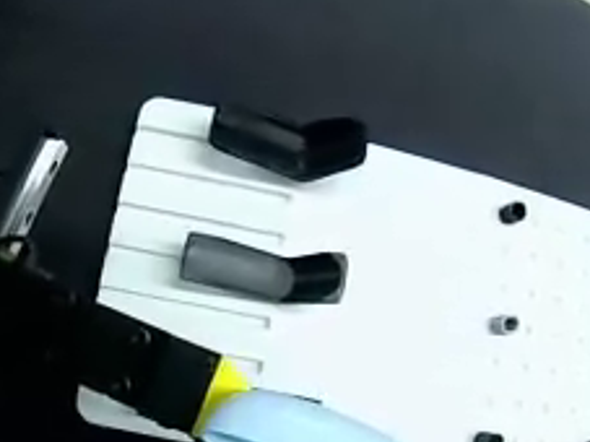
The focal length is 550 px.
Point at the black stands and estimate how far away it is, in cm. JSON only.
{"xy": [263, 271], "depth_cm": 22.9}
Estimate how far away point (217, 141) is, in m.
0.235
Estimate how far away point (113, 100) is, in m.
0.261
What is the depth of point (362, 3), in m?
0.286
